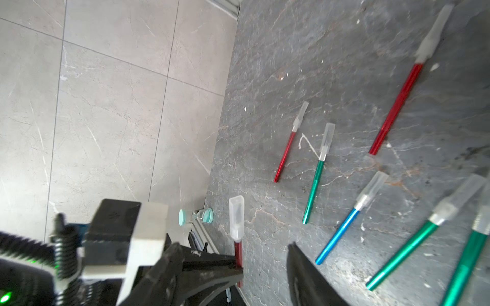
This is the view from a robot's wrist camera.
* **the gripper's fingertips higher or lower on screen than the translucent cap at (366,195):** Lower.
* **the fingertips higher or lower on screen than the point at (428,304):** Higher.
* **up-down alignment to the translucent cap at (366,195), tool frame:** Down: 0.04 meters.
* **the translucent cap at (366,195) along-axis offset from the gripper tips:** 0.09 meters.
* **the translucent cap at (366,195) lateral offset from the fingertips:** Right: 0.15 meters.
